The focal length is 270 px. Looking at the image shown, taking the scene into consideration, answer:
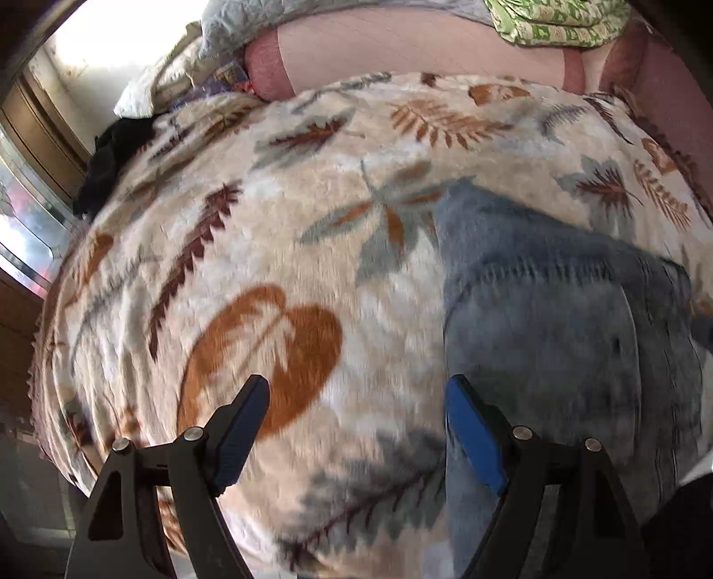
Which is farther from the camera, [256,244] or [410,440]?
[256,244]

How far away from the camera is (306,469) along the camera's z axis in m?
0.13

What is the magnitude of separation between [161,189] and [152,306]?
0.23 m

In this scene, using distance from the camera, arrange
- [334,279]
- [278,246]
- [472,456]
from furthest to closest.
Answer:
[278,246] > [334,279] > [472,456]

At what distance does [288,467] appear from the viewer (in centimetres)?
13.4

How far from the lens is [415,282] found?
18.4cm

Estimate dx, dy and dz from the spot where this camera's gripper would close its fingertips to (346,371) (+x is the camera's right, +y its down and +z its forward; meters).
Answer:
(-0.005, 0.003, 0.027)

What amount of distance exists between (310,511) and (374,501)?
0.04m

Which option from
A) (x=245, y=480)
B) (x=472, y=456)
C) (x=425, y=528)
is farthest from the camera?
(x=245, y=480)

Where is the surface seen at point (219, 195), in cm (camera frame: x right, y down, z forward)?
(-16.3, -13.2, 27.8)

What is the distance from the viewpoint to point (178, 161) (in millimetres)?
342

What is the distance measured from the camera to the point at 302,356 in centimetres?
16.7

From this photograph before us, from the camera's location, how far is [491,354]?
0.12m

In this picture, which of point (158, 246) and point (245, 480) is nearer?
point (245, 480)

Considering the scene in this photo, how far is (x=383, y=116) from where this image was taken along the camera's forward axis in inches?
11.69

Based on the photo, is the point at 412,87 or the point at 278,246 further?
the point at 412,87

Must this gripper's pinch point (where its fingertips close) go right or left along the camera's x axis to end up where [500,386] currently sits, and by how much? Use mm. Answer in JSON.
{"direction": "right", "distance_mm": 67}

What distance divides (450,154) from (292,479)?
0.31 metres

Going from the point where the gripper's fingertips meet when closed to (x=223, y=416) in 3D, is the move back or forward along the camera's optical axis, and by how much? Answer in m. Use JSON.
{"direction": "back", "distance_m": 0.050}

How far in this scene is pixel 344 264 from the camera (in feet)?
0.66

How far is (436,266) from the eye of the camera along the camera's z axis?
18.8cm

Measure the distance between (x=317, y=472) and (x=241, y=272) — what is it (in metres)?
0.17

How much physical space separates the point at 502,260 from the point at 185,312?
24.3 centimetres

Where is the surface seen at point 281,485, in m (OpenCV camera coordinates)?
(-0.043, 0.105, 0.131)

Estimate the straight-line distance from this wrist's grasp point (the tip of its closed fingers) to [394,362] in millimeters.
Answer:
35

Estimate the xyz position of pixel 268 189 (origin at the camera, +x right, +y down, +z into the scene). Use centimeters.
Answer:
(-9.2, -12.4, 26.2)

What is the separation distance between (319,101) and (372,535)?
53.8cm
